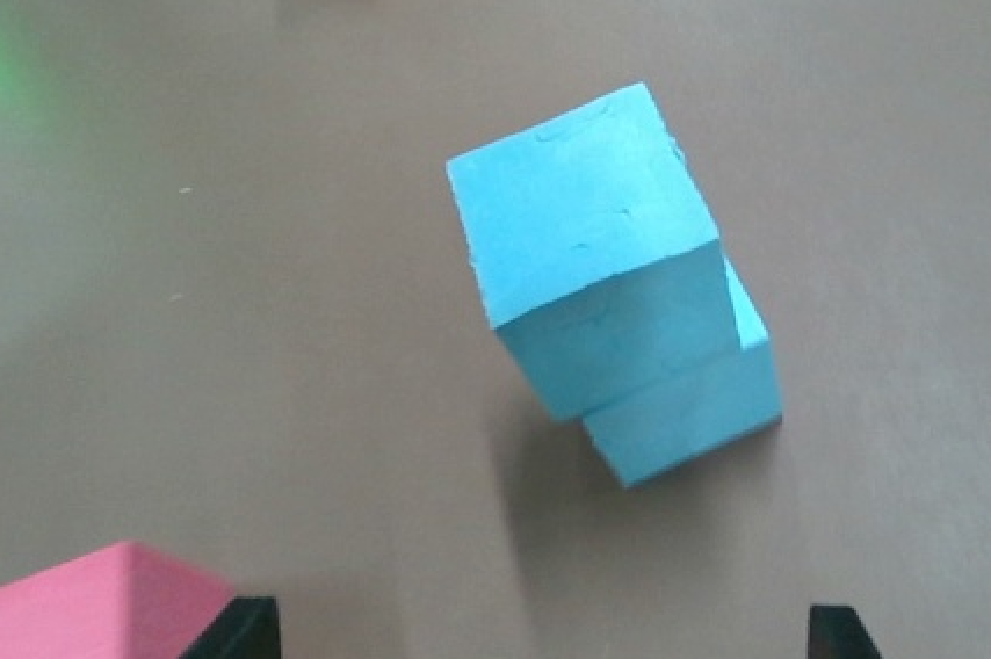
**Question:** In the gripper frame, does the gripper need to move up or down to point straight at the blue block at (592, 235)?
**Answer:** up

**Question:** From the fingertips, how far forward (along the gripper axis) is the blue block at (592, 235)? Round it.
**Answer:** 7cm

